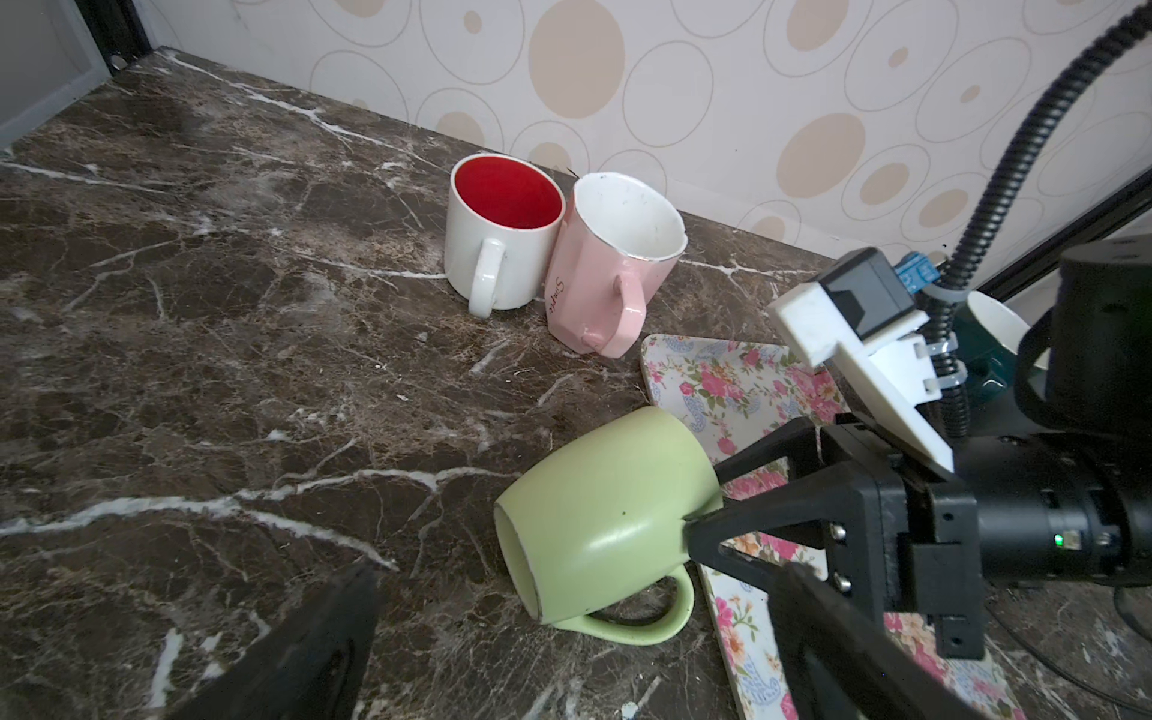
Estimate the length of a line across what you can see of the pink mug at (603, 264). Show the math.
Physical span ≈ 7.5 cm
Edges: (555, 247), (660, 284)
Span in pixels = √((660 − 555)² + (284 − 247)²) = 111 px
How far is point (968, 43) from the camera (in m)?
0.433
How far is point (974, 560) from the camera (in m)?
0.143
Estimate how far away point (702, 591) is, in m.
0.257
